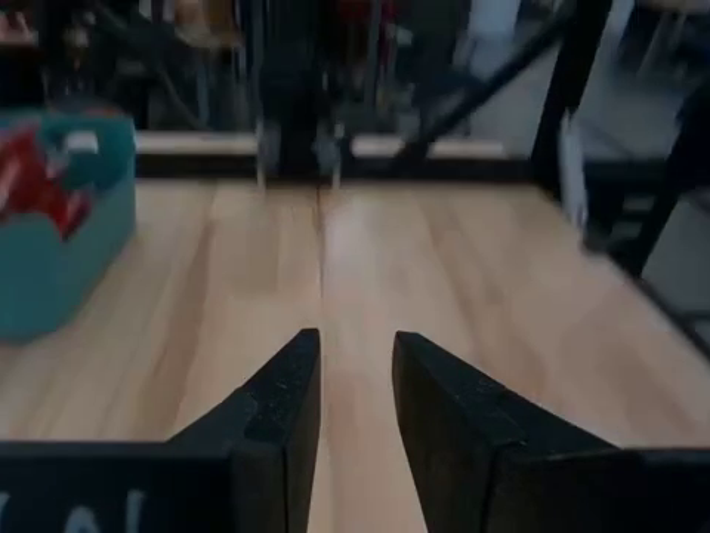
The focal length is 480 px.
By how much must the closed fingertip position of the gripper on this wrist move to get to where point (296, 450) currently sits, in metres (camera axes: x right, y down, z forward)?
(-0.010, 0.006, -0.043)

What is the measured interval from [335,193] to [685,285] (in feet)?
7.063

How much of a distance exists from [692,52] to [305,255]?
197.00 inches

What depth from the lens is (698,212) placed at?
2.873m

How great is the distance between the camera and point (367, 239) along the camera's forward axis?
57.2 cm

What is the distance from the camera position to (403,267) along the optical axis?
0.528 metres

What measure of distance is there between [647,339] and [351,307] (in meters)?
0.274

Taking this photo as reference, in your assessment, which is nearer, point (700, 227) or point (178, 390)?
point (178, 390)

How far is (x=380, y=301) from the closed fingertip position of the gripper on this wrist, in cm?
36.5

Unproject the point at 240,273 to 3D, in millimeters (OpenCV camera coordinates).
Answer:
(-120, 7, 494)

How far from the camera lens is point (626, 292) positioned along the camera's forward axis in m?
0.522

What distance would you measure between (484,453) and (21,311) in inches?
16.76

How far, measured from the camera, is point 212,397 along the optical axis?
1.164 ft

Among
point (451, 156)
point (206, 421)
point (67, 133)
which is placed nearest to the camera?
point (206, 421)

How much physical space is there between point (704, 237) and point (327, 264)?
9.150 feet

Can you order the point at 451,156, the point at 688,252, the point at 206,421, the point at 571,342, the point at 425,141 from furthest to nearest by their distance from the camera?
1. the point at 688,252
2. the point at 451,156
3. the point at 425,141
4. the point at 571,342
5. the point at 206,421

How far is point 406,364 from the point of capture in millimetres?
93

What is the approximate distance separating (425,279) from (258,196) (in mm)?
269

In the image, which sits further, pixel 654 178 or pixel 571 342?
pixel 654 178

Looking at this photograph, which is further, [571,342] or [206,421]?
[571,342]

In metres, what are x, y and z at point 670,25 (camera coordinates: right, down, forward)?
(2.715, -2.073, 4.327)

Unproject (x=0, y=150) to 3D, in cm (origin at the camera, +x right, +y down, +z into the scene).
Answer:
(-32.7, -10.7, 41.6)

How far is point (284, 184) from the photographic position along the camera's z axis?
68.4 centimetres

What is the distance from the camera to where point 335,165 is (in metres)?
0.681

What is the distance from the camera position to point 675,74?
4.386 m

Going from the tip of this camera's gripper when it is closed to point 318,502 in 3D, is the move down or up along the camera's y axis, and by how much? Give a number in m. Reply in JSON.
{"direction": "down", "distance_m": 0.127}

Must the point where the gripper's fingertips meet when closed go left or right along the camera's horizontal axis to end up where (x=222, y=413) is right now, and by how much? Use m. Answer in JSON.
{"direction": "left", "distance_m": 0.020}
